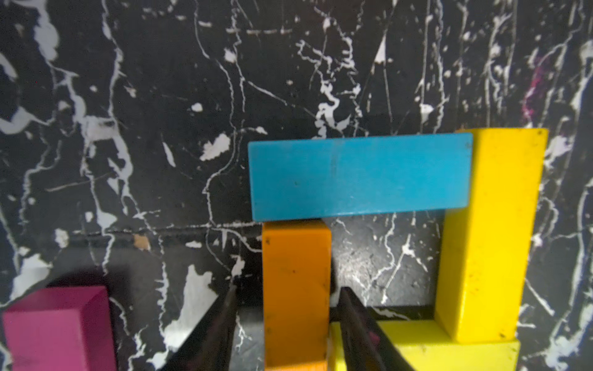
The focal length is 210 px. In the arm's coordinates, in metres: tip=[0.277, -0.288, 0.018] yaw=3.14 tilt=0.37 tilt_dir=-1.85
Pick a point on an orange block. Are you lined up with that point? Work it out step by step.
Orange block: at (296, 289)
Spot straight below the gripper: (290, 298)
Gap right in the picture: about 0.002 m
Gap up in the picture: about 0.010 m
Picture right, in the arm's axes = (cos(yaw), sin(yaw)) = (cos(3.14), sin(3.14)) = (-1.000, 0.002)
Picture up, in the arm's axes = (-sin(yaw), cos(yaw)) = (-0.002, -1.000)
Move = gap right * picture right + gap up * picture up = 0.002 * (-1.000, 0.002) + 0.010 * (-0.002, -1.000) = (-0.002, -0.010) m
New position = tip + move = (0.277, -0.288) + (-0.002, -0.010) = (0.275, -0.298) m
Length of the move = sqrt((-0.002)^2 + (-0.010)^2) = 0.010 m
Lined up (within 0.02 m)? 0.010 < 0.02, so yes
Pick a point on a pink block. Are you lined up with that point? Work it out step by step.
Pink block: at (55, 330)
Spot straight below the gripper: (290, 298)
Gap right in the picture: about -0.095 m
Gap up in the picture: about -0.002 m
Picture right, in the arm's axes = (cos(yaw), sin(yaw)) = (cos(3.14), sin(3.14)) = (-1.000, 0.002)
Picture up, in the arm's axes = (-sin(yaw), cos(yaw)) = (-0.002, -1.000)
Move = gap right * picture right + gap up * picture up = -0.095 * (-1.000, 0.002) + (-0.002) * (-0.002, -1.000) = (0.095, 0.002) m
New position = tip + move = (0.277, -0.288) + (0.095, 0.002) = (0.372, -0.286) m
Length of the move = sqrt(0.095^2 + 0.002^2) = 0.095 m
Lined up (within 0.02 m)? 0.095 >= 0.02, so no
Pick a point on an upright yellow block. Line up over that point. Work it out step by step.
Upright yellow block: at (491, 231)
Spot straight below the gripper: (290, 298)
Gap right in the picture: about 0.083 m
Gap up in the picture: about 0.031 m
Picture right, in the arm's axes = (cos(yaw), sin(yaw)) = (cos(3.14), sin(3.14)) = (-1.000, 0.002)
Picture up, in the arm's axes = (-sin(yaw), cos(yaw)) = (-0.002, -1.000)
Move = gap right * picture right + gap up * picture up = 0.083 * (-1.000, 0.002) + 0.031 * (-0.002, -1.000) = (-0.083, -0.031) m
New position = tip + move = (0.277, -0.288) + (-0.083, -0.031) = (0.194, -0.319) m
Length of the move = sqrt((-0.083)^2 + (-0.031)^2) = 0.089 m
Lined up already (within 0.02 m)? 0.089 >= 0.02, so no
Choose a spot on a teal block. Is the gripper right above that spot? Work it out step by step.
Teal block: at (359, 176)
Spot straight below the gripper: (290, 298)
Gap right in the picture: about 0.026 m
Gap up in the picture: about 0.054 m
Picture right, in the arm's axes = (cos(yaw), sin(yaw)) = (cos(3.14), sin(3.14)) = (-1.000, 0.002)
Picture up, in the arm's axes = (-sin(yaw), cos(yaw)) = (-0.002, -1.000)
Move = gap right * picture right + gap up * picture up = 0.026 * (-1.000, 0.002) + 0.054 * (-0.002, -1.000) = (-0.026, -0.054) m
New position = tip + move = (0.277, -0.288) + (-0.026, -0.054) = (0.251, -0.342) m
Length of the move = sqrt((-0.026)^2 + (-0.054)^2) = 0.060 m
Lined up (within 0.02 m)? 0.060 >= 0.02, so no
